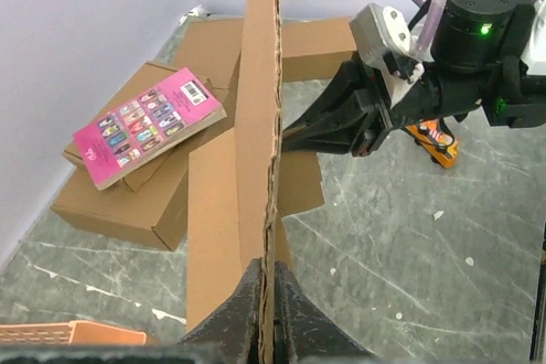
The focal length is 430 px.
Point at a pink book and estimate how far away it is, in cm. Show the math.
Pixel: (178, 108)
Edge pixels: (85, 163), (206, 90)
Apparent span = √((206 - 85)² + (163 - 90)²) = 141 px
Real span ≈ 19.5 cm
Depth = focal length × real span / apparent span = 430 × 19.5 / 141 = 59.5 cm
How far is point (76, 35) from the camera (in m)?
0.704
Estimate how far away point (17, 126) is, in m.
0.649
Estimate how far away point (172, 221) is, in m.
0.583
